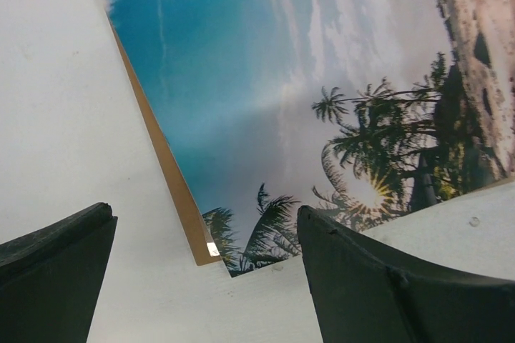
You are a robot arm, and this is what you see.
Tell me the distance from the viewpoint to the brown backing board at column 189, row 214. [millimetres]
230 mm
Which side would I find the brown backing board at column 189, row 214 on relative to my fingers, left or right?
left
